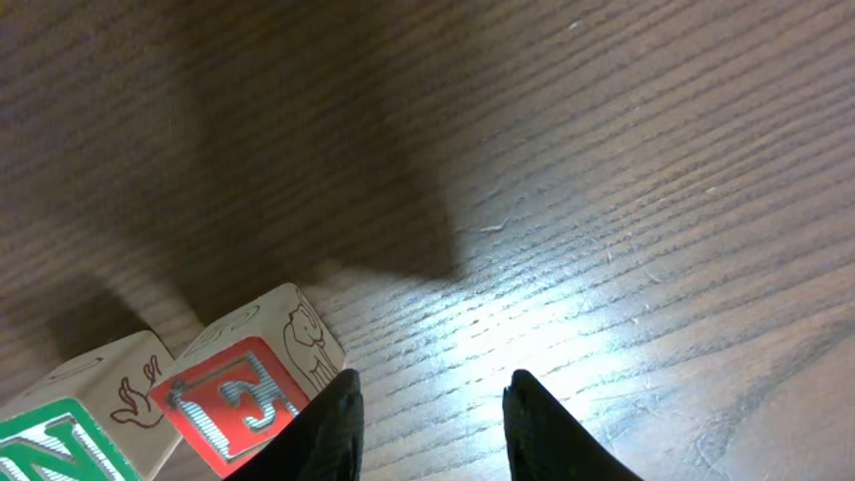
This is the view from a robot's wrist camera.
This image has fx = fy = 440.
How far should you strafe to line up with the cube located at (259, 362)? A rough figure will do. left by 4 centimetres
